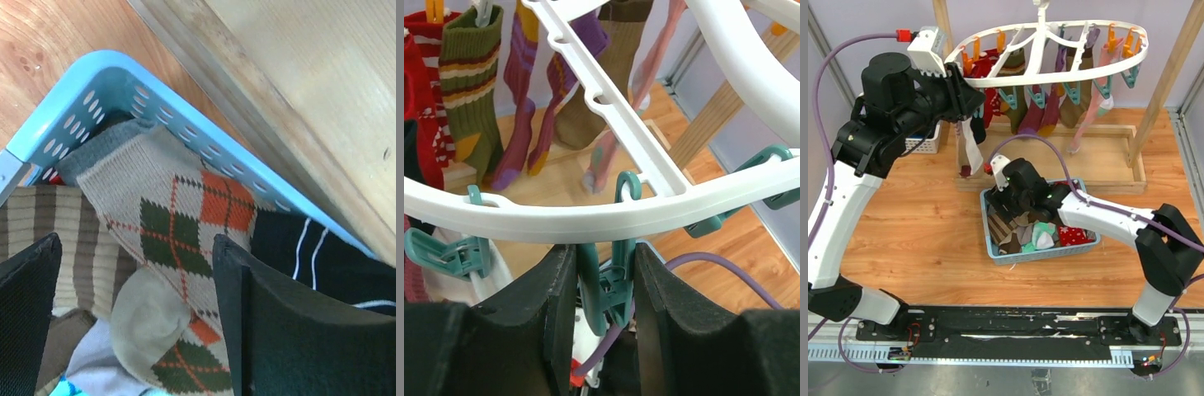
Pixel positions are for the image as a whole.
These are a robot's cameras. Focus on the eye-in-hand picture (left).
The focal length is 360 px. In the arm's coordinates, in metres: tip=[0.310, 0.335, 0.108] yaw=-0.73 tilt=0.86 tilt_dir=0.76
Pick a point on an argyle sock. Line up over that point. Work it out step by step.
Argyle sock: pixel (169, 219)
Spot straight below the gripper: (134, 235)
Error right in the image ≈ 0.017 m
Error up in the image ≈ 0.008 m
Image right, in the arm's axes = (cos(yaw), sin(yaw)) = (cos(-0.73), sin(-0.73)) = (0.745, -0.667)
Image up, in the arm's axes = (-sin(yaw), cos(yaw)) = (0.667, 0.745)
Move = error right · image right + error up · image up = 0.017 · (0.745, -0.667) + 0.008 · (0.667, 0.745) = (0.018, -0.005) m
Target = tip + move = (0.310, 0.335) + (0.018, -0.005) = (0.328, 0.330) m
Distance to move = √(0.018² + (-0.005)²) = 0.019 m
Lined up to begin with (within 0.02 m)? 0.019 < 0.02, so yes
